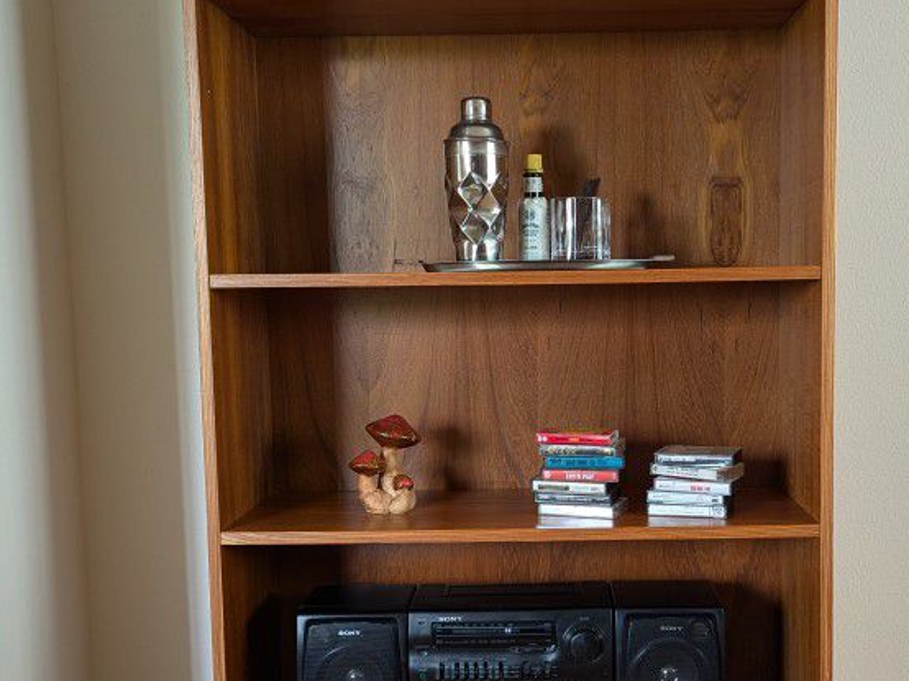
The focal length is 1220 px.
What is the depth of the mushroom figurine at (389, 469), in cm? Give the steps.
Endpoints: (394, 415), (387, 515)
Physical span ~ 16.3 cm
Span in pixels = sqrt((394 - 387)**2 + (515 - 415)**2) = 100 px
Depth = focal length * physical span / span in pixels = 1220 * 16.3 / 100 = 198.9 cm
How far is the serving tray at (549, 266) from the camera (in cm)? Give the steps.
Endpoints: (422, 269), (675, 261)
Physical span ~ 38.5 cm
Span in pixels = sqrt((675 - 422)**2 + (269 - 261)**2) = 253 px
Depth = focal length * physical span / span in pixels = 1220 * 38.5 / 253 = 185.7 cm
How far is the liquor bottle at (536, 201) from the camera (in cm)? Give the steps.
Endpoints: (535, 153), (534, 263)
Physical span ~ 17.8 cm
Span in pixels = sqrt((535 - 534)**2 + (263 - 153)**2) = 110 px
Depth = focal length * physical span / span in pixels = 1220 * 17.8 / 110 = 197.4 cm
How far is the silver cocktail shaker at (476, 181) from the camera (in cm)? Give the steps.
Endpoints: (475, 95), (475, 265)
Physical span ~ 27.1 cm
Span in pixels = 265 - 95 = 170 px
Depth = focal length * physical span / span in pixels = 1220 * 27.1 / 170 = 194.5 cm
